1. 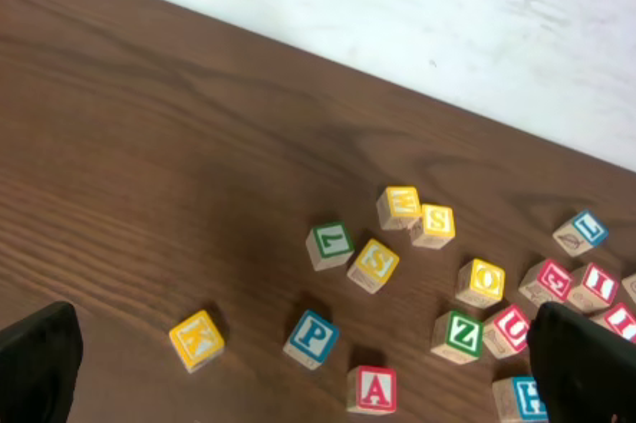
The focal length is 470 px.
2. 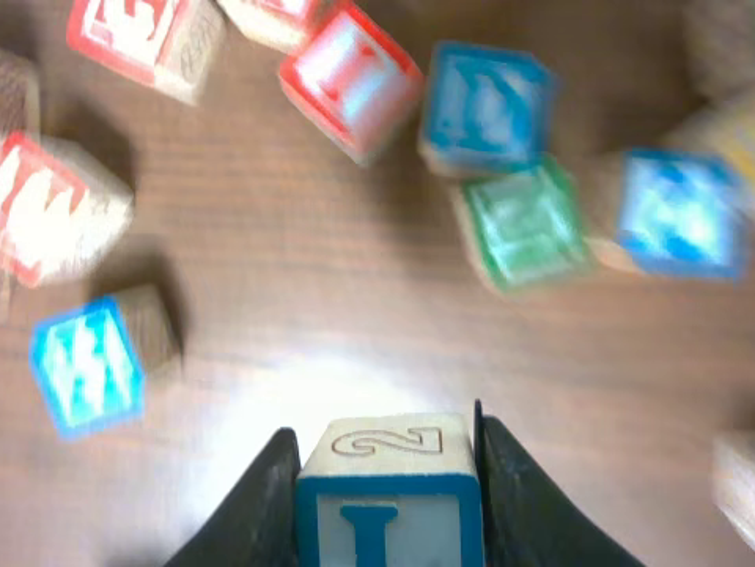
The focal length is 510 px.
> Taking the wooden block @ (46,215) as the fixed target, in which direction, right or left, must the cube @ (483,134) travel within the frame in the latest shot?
Left.
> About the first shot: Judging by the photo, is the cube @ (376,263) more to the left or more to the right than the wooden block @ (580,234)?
Left.
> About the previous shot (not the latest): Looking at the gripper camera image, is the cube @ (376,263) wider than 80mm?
No.
